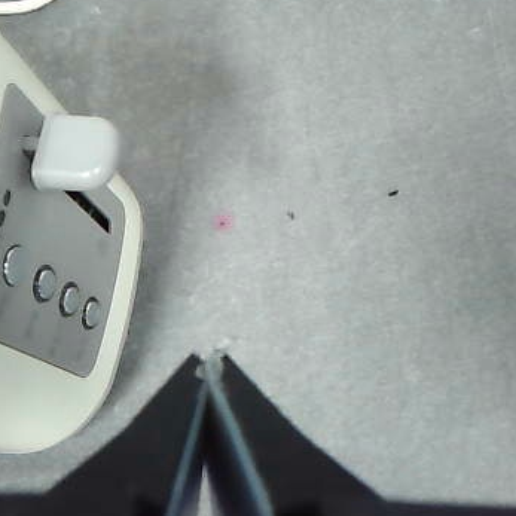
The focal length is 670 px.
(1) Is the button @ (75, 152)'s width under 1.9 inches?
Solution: yes
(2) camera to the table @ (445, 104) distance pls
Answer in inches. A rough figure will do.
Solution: 14 inches
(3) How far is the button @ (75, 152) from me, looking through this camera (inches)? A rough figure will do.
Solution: 9 inches
